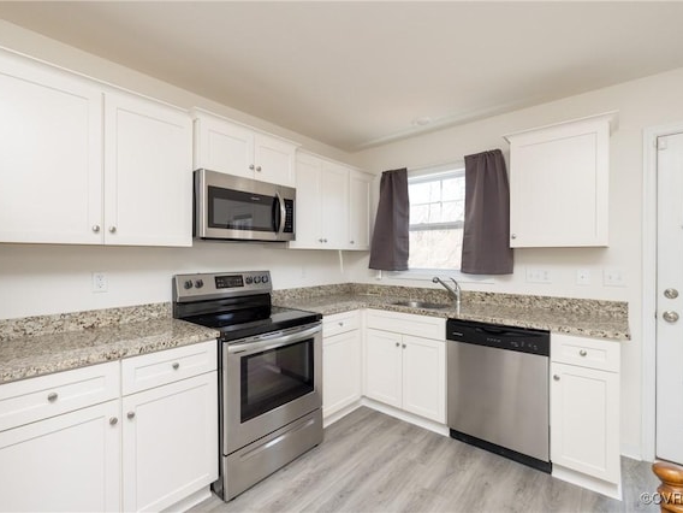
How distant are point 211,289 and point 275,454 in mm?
1166

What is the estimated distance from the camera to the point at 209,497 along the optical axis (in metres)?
1.86

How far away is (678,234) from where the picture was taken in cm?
220

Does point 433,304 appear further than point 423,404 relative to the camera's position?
Yes

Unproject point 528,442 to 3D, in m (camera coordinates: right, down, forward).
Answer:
(1.17, 1.17, 2.16)

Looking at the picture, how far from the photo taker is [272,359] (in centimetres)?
210

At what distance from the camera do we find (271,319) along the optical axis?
2.14m

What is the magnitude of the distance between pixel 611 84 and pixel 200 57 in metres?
2.75

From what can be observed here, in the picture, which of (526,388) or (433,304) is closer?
(526,388)

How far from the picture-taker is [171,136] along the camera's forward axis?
1.96 metres

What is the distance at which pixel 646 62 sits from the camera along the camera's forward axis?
212cm

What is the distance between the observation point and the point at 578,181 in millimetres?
2263

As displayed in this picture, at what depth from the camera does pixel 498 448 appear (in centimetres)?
230

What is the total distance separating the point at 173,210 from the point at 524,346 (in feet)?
7.61

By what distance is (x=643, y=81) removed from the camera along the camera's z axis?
231 centimetres

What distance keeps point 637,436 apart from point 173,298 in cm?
324

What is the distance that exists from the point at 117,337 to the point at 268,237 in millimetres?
1121

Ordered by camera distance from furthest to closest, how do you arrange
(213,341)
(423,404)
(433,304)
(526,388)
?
1. (433,304)
2. (423,404)
3. (526,388)
4. (213,341)

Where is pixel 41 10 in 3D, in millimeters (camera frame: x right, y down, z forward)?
(-1453, -1189, 1581)

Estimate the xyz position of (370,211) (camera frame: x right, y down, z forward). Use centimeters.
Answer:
(31, -49, 366)

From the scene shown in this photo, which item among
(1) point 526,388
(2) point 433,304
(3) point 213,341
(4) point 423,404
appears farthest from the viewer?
(2) point 433,304

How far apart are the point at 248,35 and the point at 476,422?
110 inches

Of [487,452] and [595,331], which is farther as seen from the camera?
[487,452]
